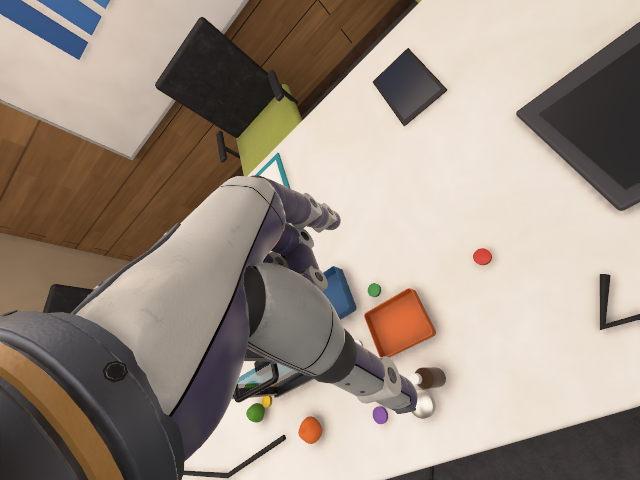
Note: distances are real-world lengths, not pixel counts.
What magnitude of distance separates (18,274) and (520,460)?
3.705 meters

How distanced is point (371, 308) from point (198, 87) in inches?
65.73

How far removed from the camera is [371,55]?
1245mm

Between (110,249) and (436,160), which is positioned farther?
(110,249)

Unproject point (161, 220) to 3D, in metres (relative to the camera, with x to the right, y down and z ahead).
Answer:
(-1.597, -0.197, 3.229)

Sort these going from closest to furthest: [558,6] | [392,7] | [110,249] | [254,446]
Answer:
[558,6]
[254,446]
[392,7]
[110,249]

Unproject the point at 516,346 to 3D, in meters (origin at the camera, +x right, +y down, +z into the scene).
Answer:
(0.418, 0.227, 0.682)

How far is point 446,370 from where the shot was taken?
755mm

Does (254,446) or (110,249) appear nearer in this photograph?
(254,446)

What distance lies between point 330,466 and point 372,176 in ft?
2.834

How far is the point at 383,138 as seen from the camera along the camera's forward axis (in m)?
1.085

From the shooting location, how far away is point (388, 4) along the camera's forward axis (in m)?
2.218

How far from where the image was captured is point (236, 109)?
6.678 ft

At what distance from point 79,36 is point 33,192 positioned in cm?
144.3

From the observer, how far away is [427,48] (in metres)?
1.074

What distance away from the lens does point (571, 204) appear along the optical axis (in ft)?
2.267

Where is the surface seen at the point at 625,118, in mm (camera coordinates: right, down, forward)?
(626, -249, 656)

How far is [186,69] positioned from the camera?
177.1 centimetres

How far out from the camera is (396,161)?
102.3 cm

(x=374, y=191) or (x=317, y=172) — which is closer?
(x=374, y=191)

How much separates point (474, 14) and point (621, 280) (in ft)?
2.856

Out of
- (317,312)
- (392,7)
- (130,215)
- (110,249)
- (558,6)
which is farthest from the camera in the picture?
(110,249)

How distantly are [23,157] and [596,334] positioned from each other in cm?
331.4
